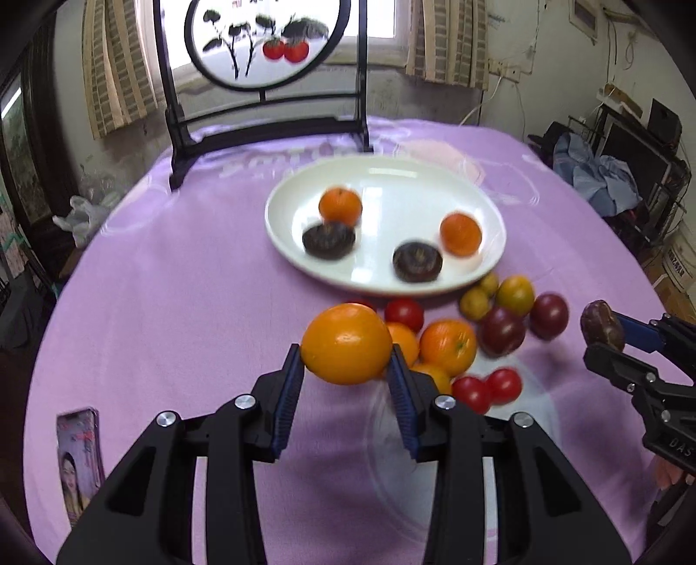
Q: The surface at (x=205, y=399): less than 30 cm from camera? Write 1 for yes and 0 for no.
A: 1
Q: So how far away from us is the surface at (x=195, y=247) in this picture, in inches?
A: ~10.5 in
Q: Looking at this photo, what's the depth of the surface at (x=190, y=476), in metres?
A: ~0.057 m
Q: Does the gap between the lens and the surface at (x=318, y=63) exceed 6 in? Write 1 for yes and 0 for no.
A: 1
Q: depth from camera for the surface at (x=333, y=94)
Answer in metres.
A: ~0.366 m
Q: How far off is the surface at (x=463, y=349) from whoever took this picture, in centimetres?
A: ~16.4 cm
